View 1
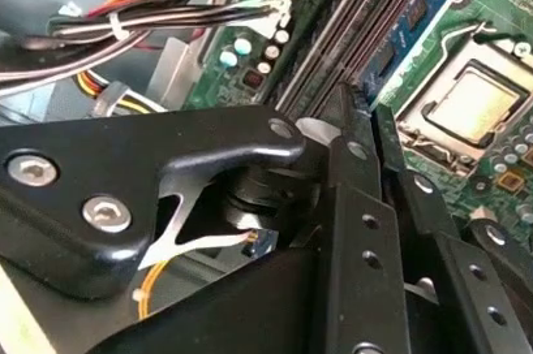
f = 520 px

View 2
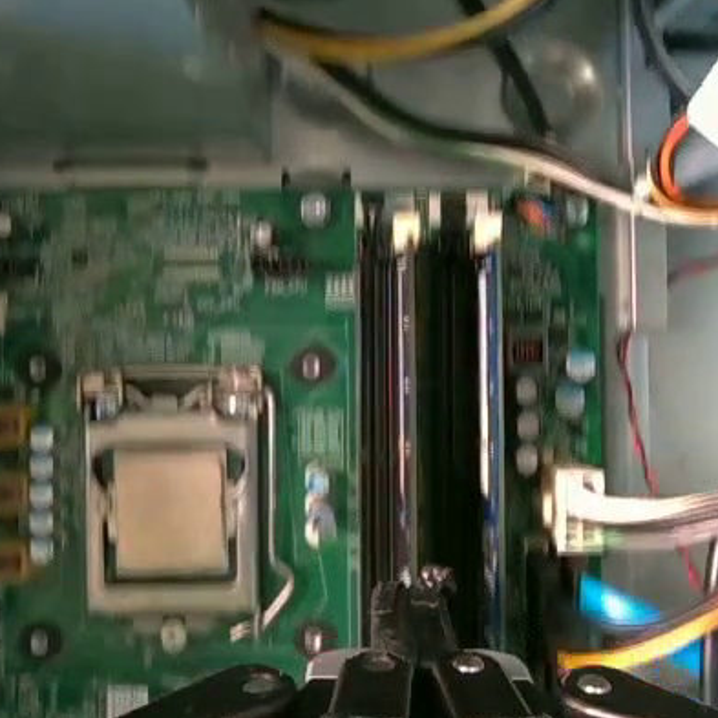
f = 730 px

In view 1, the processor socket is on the right.
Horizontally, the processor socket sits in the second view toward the left.
